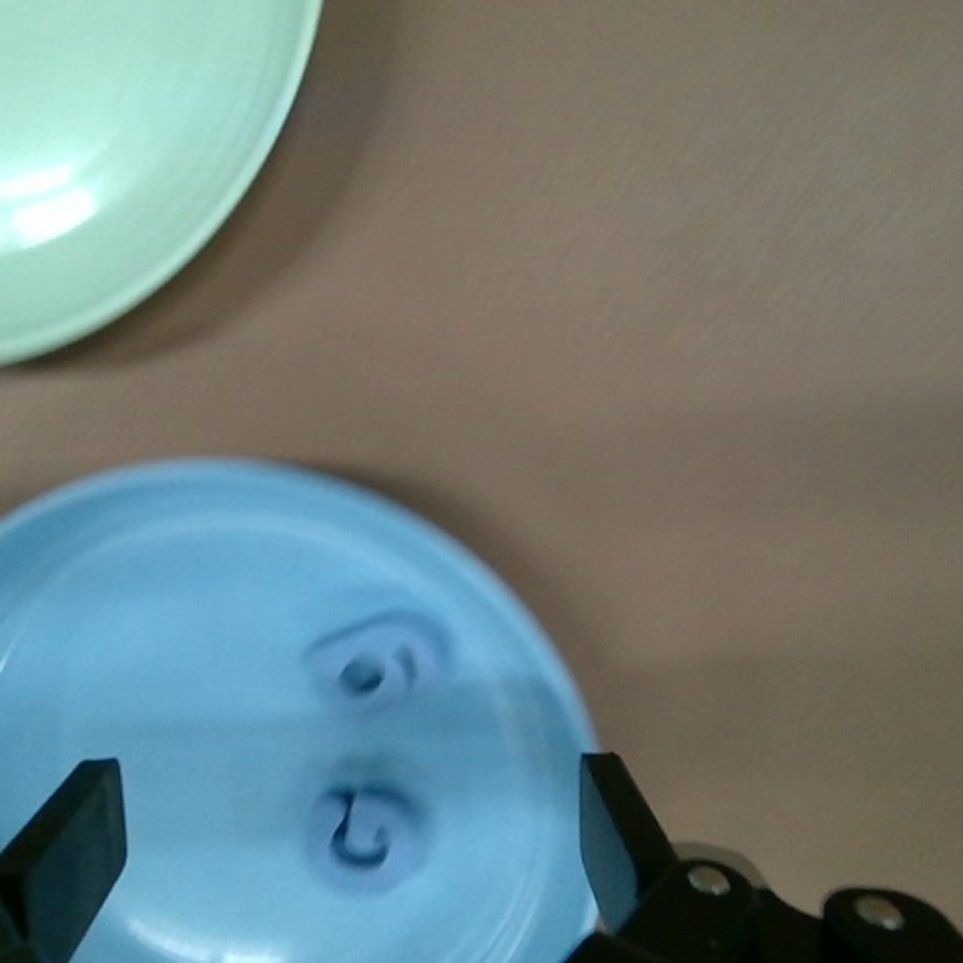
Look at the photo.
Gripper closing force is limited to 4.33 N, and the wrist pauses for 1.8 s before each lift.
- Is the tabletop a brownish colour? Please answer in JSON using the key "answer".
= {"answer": "yes"}
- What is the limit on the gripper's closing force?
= 4.33 N
- Which way should you move, and how far in each direction, so you point directly at the blue plate at pixel (23, 663), in inches?
= 3.7 to the left, 0.2 up
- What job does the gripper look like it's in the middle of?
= Handling small curled pieces on a plate
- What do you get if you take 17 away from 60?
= 43
- What's the remaining forward stroke to the blue plate at pixel (23, 663), in inches?
= 2.0
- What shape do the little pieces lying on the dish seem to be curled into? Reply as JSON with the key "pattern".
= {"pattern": "swirl"}
